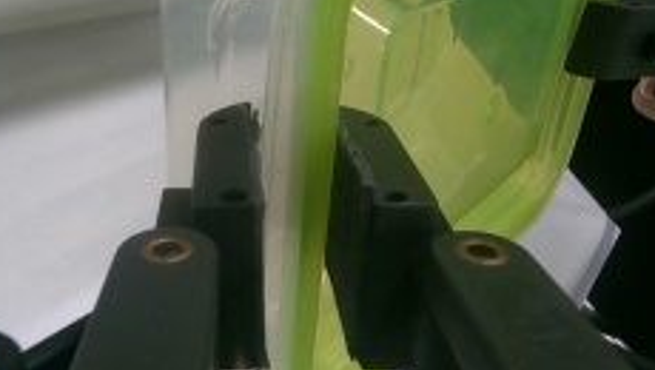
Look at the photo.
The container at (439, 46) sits eighteen centimetres from the camera.
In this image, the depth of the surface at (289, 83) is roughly ten centimetres.
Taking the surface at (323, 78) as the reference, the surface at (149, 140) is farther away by twenty centimetres.
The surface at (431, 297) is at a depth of eight centimetres.
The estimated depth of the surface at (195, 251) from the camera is seven centimetres.
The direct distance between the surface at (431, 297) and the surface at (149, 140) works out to twenty-four centimetres.
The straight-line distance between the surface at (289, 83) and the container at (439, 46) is ten centimetres.
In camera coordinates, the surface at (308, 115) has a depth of ten centimetres.
